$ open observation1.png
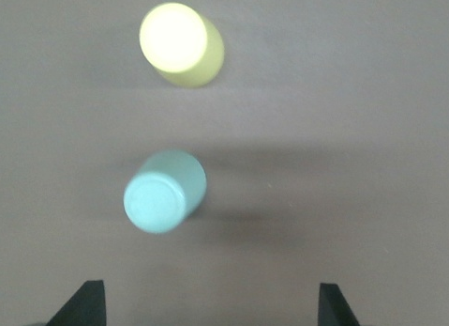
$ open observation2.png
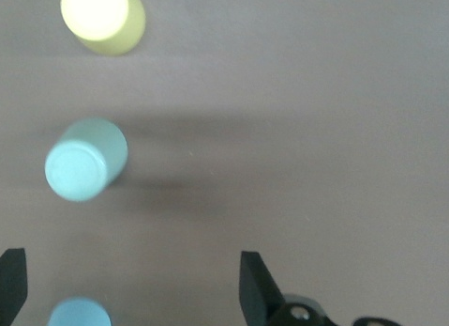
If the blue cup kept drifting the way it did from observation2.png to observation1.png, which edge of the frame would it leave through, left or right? Right.
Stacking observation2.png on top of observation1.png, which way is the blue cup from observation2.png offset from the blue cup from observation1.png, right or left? Left.
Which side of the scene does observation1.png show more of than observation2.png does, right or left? Left.
